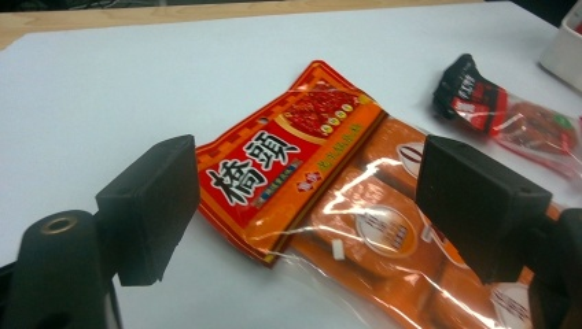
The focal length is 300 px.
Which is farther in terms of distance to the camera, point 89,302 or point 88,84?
point 88,84

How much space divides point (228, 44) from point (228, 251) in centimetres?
21.6

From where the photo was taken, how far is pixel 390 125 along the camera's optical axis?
0.234 m

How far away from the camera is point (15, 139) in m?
0.189

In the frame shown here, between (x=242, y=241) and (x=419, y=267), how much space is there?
9.7cm

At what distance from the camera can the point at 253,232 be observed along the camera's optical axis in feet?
0.555

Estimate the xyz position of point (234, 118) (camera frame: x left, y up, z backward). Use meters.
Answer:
(0.045, 0.037, -0.236)

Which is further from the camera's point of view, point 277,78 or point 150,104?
point 277,78

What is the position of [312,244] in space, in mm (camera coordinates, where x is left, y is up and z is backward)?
(-12, -44, -165)

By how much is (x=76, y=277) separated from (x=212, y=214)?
0.117 m

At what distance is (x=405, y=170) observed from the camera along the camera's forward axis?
0.204 metres

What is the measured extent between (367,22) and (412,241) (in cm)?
31.5

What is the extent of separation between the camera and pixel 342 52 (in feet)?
1.068

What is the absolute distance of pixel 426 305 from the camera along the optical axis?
154 mm

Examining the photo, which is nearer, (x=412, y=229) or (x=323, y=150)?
(x=412, y=229)

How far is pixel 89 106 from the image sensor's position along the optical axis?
0.713ft

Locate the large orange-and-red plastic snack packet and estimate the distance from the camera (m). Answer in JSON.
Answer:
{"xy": [323, 199], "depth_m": 0.182}

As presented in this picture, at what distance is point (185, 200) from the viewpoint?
8.8 cm
